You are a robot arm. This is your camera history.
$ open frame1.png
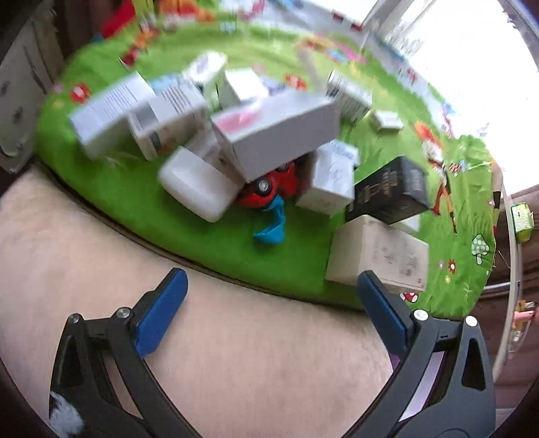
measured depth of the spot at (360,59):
37.9 cm
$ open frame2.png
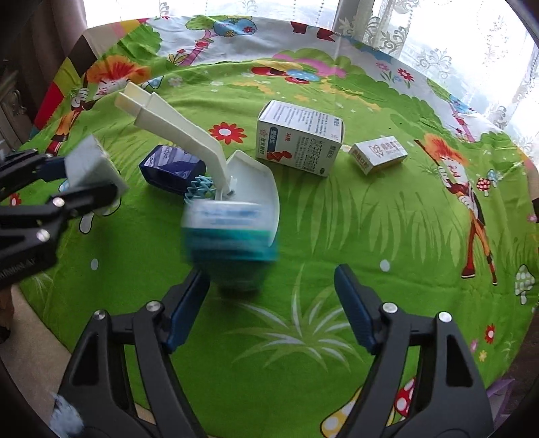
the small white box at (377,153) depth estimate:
17.9 cm
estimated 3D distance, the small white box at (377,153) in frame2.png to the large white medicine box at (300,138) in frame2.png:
8.6 cm
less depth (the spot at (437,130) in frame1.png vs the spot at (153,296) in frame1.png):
the spot at (153,296) in frame1.png
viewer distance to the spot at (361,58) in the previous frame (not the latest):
38.2 cm
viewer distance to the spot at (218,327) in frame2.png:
11.1 cm
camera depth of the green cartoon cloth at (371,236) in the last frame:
15.4 cm
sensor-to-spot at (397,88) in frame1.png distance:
38.4 cm
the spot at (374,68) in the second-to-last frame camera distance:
38.4 cm
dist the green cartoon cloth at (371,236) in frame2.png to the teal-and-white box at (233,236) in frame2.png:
12.4 cm
